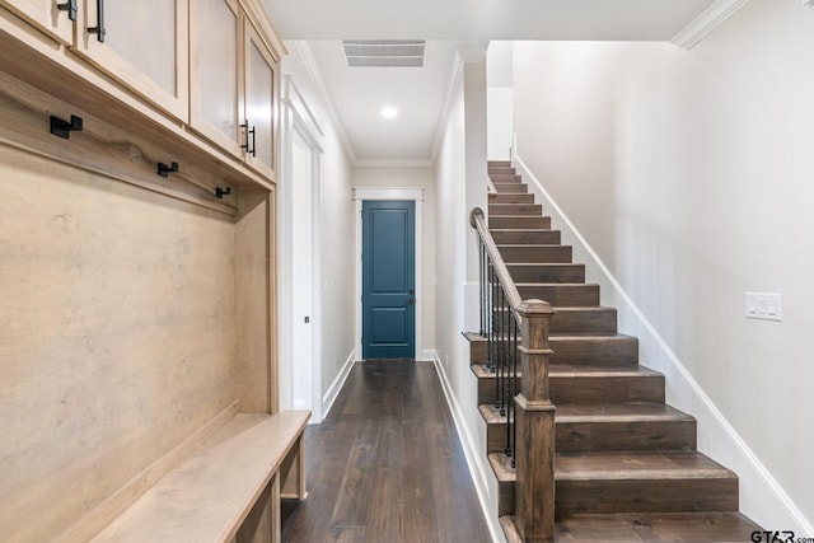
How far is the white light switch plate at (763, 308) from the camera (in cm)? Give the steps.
Opposite edges: (745, 306), (781, 306)
True span ≈ 16.2 cm
Apparent span = 781 - 745 = 36 px
Focal length ≈ 400 px
Depth = focal length · true span / apparent span = 400 · 16.2 / 36 = 180.0 cm
